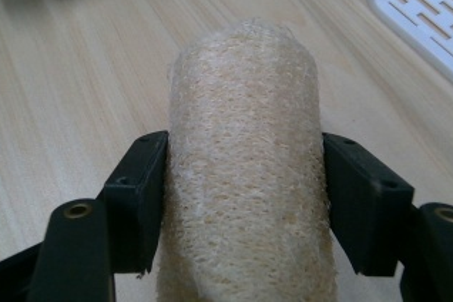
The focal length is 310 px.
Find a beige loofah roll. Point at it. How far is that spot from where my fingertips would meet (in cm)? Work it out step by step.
Where the fingertips would meet: pixel (236, 149), depth ~ 11.2 cm
Beige loofah roll: pixel (247, 247), depth ~ 6.0 cm
Ahead = object depth - fingertip depth = 6.0 - 11.2 = -5.2 cm
Right of the fingertips ~ -0.2 cm
Down from the fingertips ~ 1.6 cm
Total distance = sqrt(ahead**2 + right**2 + down**2) = sqrt((-5.2)**2 + (-0.2)**2 + 1.6**2) = 5.4 cm
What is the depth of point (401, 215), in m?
0.07
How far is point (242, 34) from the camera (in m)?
0.07
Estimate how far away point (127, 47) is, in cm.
17.2
